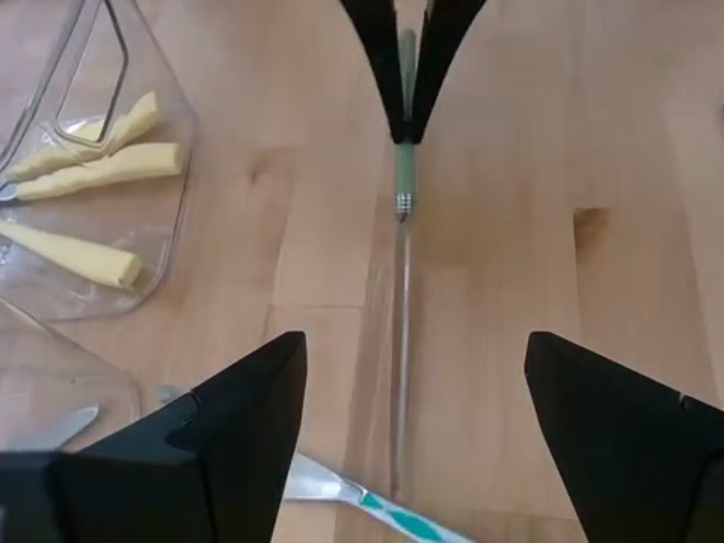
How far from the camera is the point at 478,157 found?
24.7cm

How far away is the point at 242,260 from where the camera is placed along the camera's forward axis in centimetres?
25.2

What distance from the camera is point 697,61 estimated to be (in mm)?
244

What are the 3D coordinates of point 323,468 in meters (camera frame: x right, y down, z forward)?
(-0.015, 0.078, 0.192)

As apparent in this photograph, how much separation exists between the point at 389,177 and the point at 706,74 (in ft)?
0.544

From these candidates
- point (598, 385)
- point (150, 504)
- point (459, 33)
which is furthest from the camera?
point (459, 33)

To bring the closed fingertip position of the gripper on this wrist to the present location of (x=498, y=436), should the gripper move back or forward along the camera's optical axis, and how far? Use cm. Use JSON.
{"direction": "forward", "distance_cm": 7.4}

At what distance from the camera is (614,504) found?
0.250 feet

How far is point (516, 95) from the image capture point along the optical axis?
0.261 m

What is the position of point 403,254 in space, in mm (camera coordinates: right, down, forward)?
(20, -8, 231)

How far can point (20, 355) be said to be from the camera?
25.6 centimetres

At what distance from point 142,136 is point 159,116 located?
16mm

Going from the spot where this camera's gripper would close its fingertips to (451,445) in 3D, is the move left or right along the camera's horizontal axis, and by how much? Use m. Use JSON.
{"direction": "right", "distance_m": 0.022}

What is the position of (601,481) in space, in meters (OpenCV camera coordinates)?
(0.040, 0.035, 0.080)

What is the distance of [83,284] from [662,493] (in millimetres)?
282

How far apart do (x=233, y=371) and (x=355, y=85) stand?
24.6 centimetres

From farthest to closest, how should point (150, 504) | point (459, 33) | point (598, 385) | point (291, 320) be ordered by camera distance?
point (291, 320) > point (459, 33) > point (598, 385) > point (150, 504)

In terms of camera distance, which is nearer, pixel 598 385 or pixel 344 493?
pixel 598 385

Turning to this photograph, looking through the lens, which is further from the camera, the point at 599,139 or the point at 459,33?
the point at 599,139

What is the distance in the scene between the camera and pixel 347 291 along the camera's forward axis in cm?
22.9

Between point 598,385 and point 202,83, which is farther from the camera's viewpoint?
point 202,83

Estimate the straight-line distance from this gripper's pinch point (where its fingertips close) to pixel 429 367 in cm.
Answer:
9.7

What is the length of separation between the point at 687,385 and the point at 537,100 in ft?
0.516

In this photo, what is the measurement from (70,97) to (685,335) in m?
0.410

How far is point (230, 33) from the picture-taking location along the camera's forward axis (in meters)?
0.348

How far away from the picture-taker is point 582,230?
0.707 feet

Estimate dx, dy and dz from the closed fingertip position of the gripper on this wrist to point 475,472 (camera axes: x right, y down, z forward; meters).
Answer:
(0.030, 0.055, 0.070)
